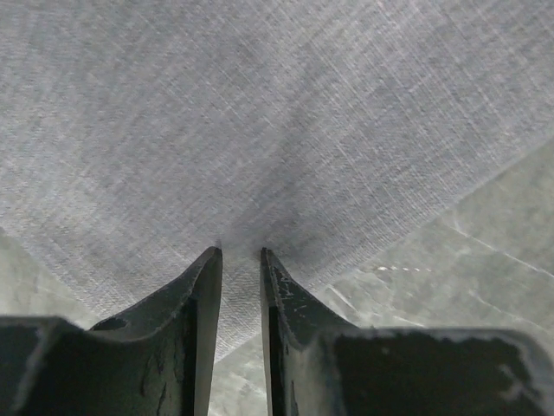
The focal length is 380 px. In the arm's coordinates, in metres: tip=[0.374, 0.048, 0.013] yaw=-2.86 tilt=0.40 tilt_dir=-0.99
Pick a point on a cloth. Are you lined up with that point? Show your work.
Cloth: pixel (155, 129)
Spot straight below the gripper: (241, 247)
Error right in the image ≈ -0.031 m
Error up in the image ≈ 0.048 m
Image right, in the arm's axes = (cos(yaw), sin(yaw)) = (cos(-2.86), sin(-2.86)) = (-0.961, -0.278)
Image up, in the arm's axes = (-sin(yaw), cos(yaw)) = (0.278, -0.961)
Move = error right × image right + error up × image up = -0.031 × (-0.961, -0.278) + 0.048 × (0.278, -0.961) = (0.043, -0.038) m
New position = tip + move = (0.374, 0.048) + (0.043, -0.038) = (0.417, 0.010) m
Distance to move = √(0.043² + (-0.038)²) = 0.057 m
Lined up (within 0.02 m)? 0.057 ≥ 0.02, so no
